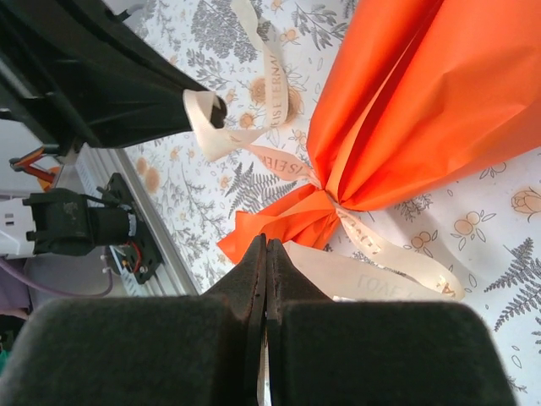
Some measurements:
Say whether the spot at pixel column 4, row 236 is located less than 600 mm from the camera that shot this. True or false?
true
What's the depth to the spot at pixel column 198, row 70?
about 459 mm
Tell me if the spot at pixel column 147, row 262 is nearer to the camera than 750 mm. True or false?
true
Say whether the spot at pixel column 471, row 187 is located less than 500 mm from the camera that shot this. True or false?
true
In terms of depth, which comes first from the camera: the spot at pixel column 316, row 93 or the spot at pixel column 369, row 128?
the spot at pixel column 369, row 128
does the spot at pixel column 344, row 245 sit further than 700 mm away from the lens
True or false?
false
